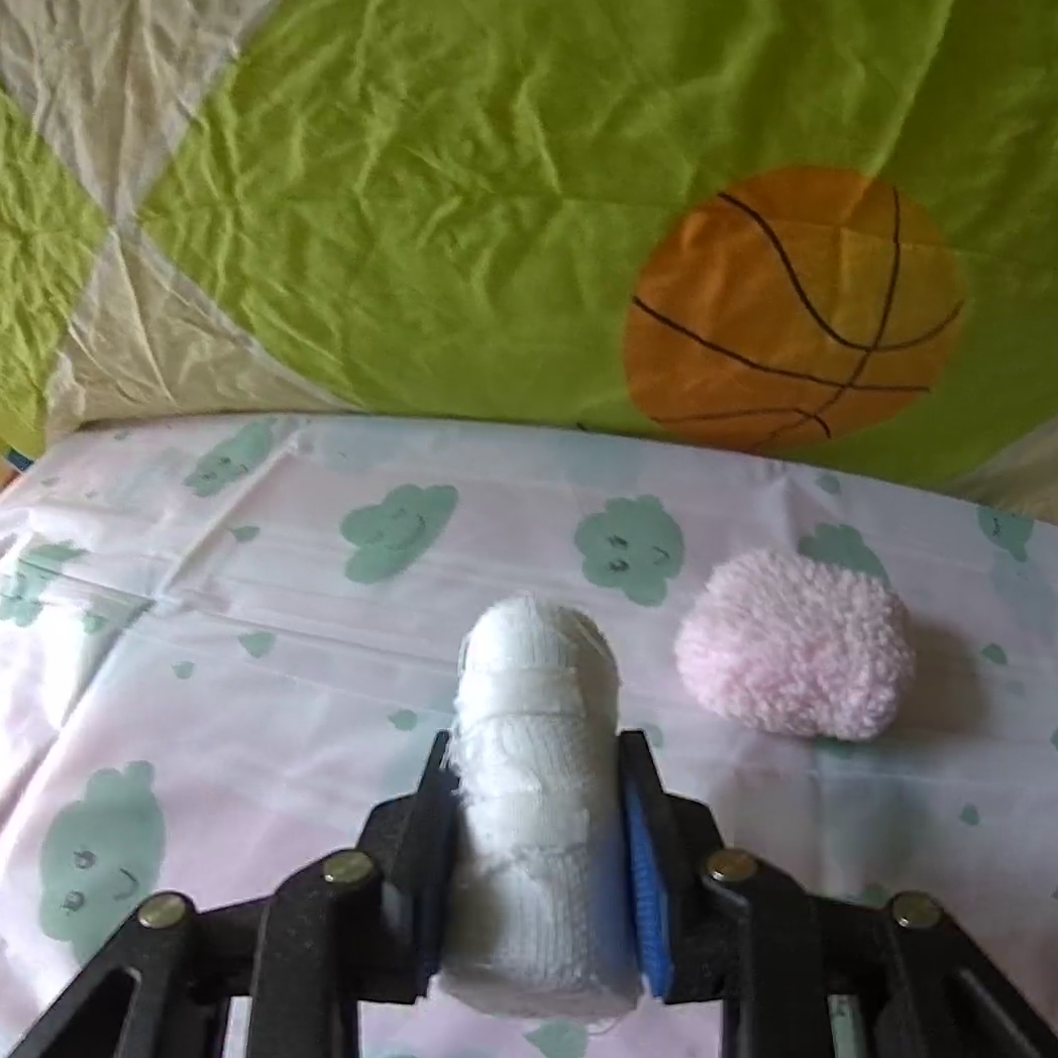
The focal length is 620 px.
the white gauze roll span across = 26 mm
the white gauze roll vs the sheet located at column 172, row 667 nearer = the white gauze roll
